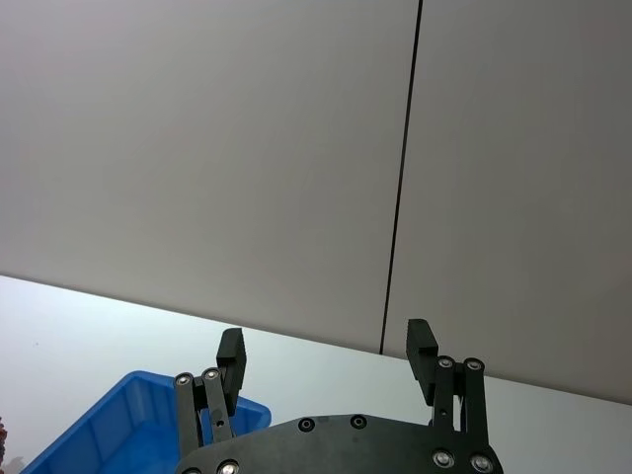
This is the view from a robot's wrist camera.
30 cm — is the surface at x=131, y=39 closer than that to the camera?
Nope.

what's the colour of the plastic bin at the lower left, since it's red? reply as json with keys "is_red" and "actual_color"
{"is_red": false, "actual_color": "blue"}

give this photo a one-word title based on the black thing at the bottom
gripper

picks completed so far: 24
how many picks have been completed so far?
24 picks have been completed so far.

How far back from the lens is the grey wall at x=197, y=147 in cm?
55.2

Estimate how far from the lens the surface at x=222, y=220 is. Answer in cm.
58.8

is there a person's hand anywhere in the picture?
no, no hand in view

